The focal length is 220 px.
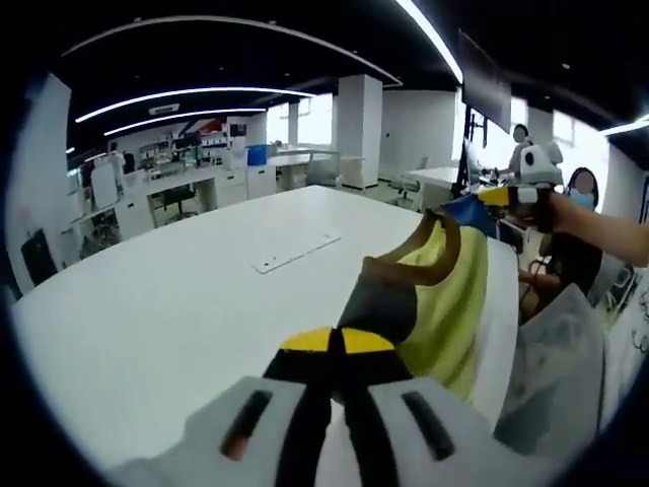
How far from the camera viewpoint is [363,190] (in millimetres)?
4445

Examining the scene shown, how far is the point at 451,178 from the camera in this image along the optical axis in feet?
7.499

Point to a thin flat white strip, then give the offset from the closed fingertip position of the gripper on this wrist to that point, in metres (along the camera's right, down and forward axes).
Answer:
[296,254], offset (-0.101, -0.007, 0.460)

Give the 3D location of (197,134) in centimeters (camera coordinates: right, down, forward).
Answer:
(-376.5, -285.9, 449.6)

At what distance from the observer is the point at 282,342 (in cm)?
32.4

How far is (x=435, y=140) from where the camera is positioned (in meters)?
4.305

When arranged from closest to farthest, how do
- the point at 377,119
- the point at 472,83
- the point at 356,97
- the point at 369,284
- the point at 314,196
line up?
1. the point at 369,284
2. the point at 472,83
3. the point at 314,196
4. the point at 356,97
5. the point at 377,119

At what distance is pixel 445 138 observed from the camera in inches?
162.63

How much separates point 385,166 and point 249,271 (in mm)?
5455

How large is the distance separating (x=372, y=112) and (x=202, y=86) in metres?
4.066

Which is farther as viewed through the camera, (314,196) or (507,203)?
(314,196)

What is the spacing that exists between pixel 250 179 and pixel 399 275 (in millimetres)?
2503

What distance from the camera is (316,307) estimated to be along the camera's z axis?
15.92 inches

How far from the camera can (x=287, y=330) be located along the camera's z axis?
34.9cm

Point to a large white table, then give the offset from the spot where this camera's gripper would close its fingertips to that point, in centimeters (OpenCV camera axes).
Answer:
(172,304), offset (-35.7, 9.8, 23.7)

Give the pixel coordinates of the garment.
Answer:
(436, 304)

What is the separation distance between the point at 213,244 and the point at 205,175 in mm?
1913

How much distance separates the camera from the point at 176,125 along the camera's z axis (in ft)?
15.008

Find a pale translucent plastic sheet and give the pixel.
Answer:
(553, 375)

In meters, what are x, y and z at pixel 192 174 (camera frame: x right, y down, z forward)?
(-1.834, -0.832, 2.237)

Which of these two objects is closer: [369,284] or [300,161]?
[369,284]
